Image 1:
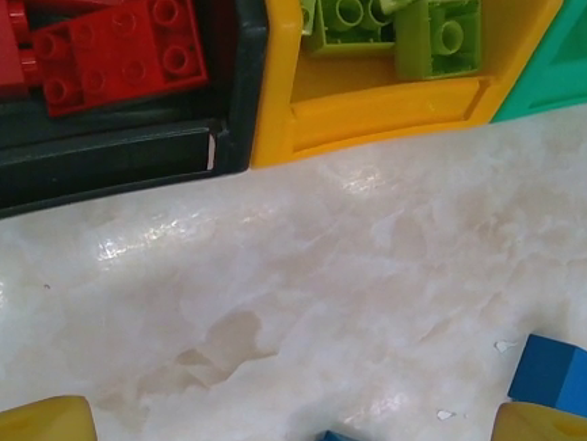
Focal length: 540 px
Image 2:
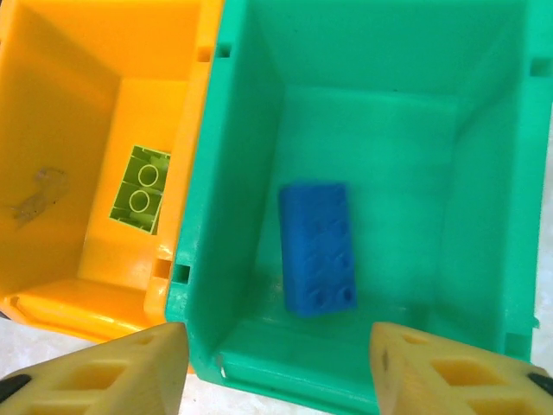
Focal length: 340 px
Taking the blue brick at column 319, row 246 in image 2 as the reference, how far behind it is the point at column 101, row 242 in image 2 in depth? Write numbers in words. six centimetres
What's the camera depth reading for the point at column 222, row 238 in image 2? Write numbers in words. fourteen centimetres
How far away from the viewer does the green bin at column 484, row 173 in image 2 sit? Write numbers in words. thirteen centimetres
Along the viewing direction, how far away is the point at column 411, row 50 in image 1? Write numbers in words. twenty-three centimetres
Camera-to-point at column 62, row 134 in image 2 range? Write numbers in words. twenty centimetres
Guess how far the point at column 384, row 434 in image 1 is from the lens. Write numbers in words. twenty-seven centimetres
